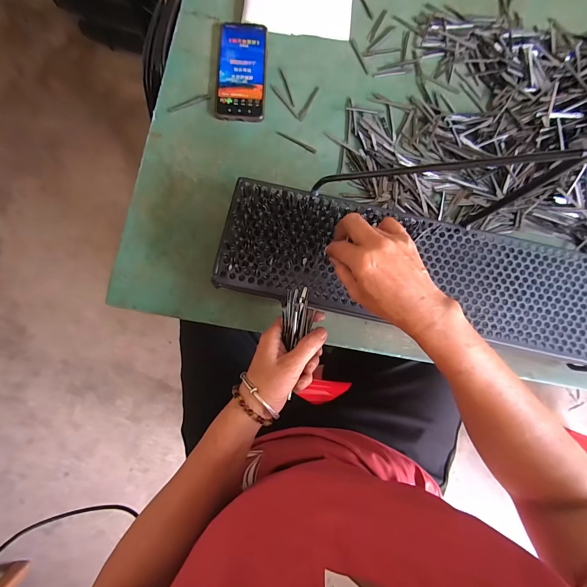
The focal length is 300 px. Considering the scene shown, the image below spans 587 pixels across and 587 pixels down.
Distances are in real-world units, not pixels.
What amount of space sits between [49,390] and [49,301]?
0.970 feet

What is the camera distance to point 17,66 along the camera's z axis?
1.046 meters

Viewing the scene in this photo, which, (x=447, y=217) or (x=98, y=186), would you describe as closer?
(x=447, y=217)

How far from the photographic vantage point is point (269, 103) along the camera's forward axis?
1.546 feet

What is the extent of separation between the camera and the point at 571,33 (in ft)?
1.666

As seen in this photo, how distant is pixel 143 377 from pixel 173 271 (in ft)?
2.436

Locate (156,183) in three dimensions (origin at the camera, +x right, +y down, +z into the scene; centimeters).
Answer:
(-20.6, -16.5, 44.8)

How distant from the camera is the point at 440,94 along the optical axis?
1.624 feet

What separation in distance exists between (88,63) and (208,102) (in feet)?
3.374

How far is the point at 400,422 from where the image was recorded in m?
0.466

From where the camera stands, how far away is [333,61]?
494 millimetres

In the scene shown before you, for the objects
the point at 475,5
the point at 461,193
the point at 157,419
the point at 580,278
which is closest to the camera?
the point at 580,278

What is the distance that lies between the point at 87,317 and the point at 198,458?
892mm

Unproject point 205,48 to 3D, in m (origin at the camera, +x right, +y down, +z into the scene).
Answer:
(-0.141, -0.395, 0.481)

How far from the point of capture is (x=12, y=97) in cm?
102.9

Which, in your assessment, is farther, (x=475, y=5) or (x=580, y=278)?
(x=475, y=5)

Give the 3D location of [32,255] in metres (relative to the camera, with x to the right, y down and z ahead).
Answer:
(-0.887, -0.129, 1.015)

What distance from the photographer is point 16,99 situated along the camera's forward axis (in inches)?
40.55

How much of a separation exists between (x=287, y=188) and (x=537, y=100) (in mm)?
453

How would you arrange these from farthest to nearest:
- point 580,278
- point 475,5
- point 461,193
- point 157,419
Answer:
point 157,419 > point 475,5 > point 461,193 > point 580,278

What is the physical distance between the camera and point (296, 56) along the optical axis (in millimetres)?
490

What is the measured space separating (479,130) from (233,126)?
0.391 m

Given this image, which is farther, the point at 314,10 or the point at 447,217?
the point at 314,10
